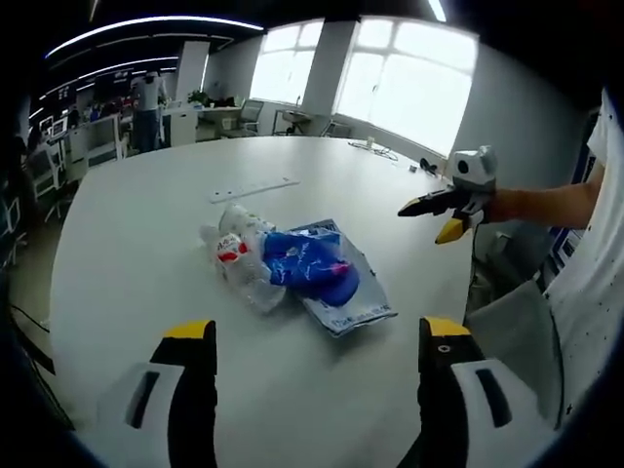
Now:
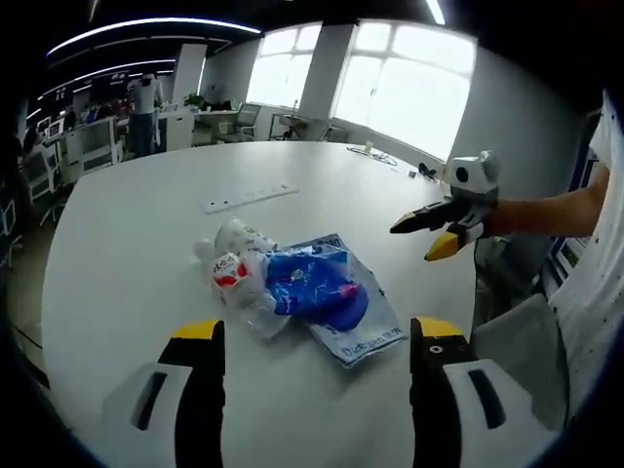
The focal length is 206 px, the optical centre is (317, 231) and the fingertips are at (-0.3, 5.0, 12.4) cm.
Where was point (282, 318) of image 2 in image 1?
[277, 291]
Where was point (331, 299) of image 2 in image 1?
[323, 275]
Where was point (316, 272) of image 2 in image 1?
[310, 251]
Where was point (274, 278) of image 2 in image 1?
[271, 254]
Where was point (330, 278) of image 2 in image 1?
[322, 257]
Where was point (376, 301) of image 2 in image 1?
[367, 280]
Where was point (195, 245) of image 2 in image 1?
[201, 229]
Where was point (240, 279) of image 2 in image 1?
[240, 255]
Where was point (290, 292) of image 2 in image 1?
[284, 266]
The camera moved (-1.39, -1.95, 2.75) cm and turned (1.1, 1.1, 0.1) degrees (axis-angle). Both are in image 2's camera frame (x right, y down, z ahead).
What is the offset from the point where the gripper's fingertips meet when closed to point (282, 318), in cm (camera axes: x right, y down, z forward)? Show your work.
Match in image 1: (277, 291)
Lens distortion: too large to triangulate
Estimated depth ~ 23.3 cm
Right of the camera ~ -4.3 cm
Down from the camera ~ 10.6 cm
From the fingertips = (right, down, depth) - fingertips = (-4.3, 10.6, 23.3) - (-0.3, 5.0, 12.4) = (-4.0, 5.6, 10.9) cm
If I closed now, would that point be between the fingertips? no
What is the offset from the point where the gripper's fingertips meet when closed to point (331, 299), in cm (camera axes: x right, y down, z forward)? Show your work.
Match in image 1: (323, 275)
Lens distortion: too large to triangulate
Estimated depth ~ 23.7 cm
Right of the camera ~ 1.7 cm
Down from the camera ~ 8.1 cm
From the fingertips = (right, down, depth) - fingertips = (1.7, 8.1, 23.7) - (-0.3, 5.0, 12.4) = (2.0, 3.1, 11.3) cm
If I closed now, would that point be between the fingertips? no
